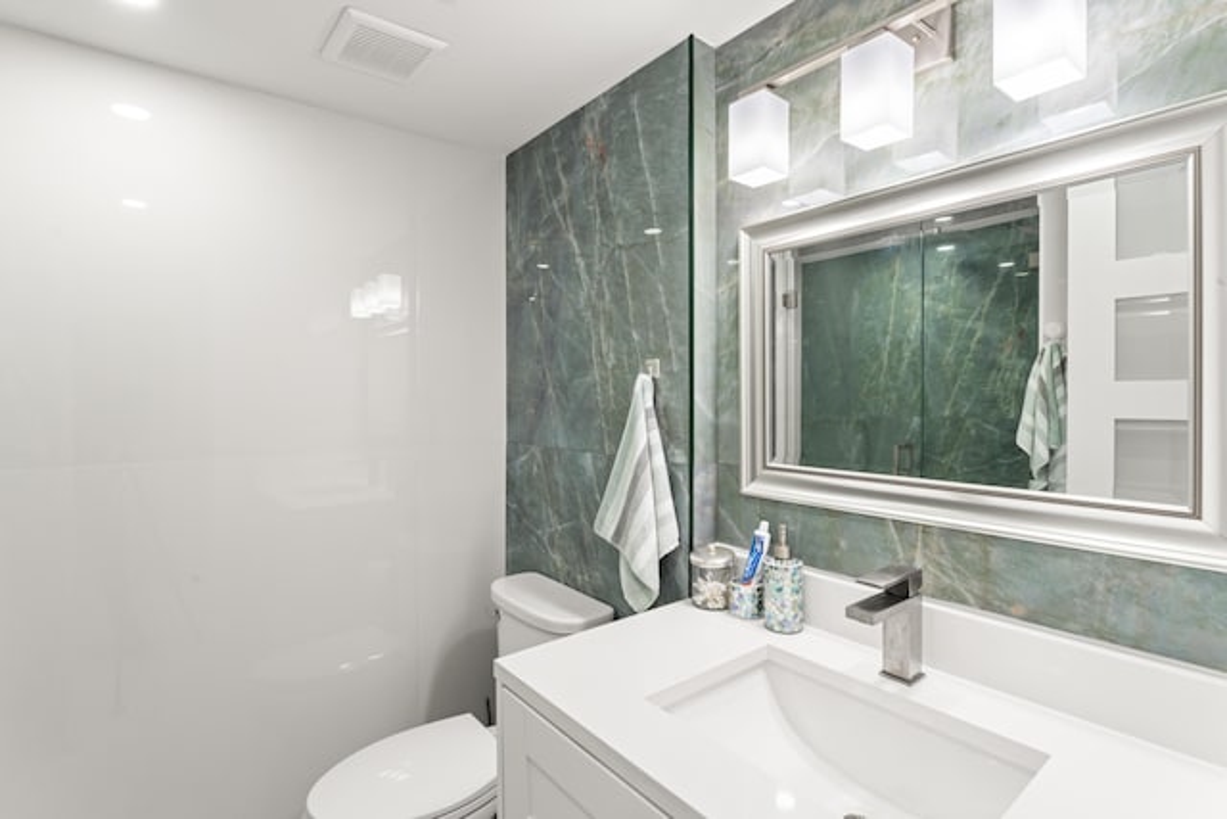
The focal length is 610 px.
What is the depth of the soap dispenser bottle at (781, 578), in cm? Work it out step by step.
Endpoints: (784, 522), (783, 634)
Actual size: about 21.9 cm
Size in pixels = sqrt((784 - 783)^2 + (634 - 522)^2) = 112 px
Depth = focal length * actual size / size in pixels = 610 * 21.9 / 112 = 119.3 cm
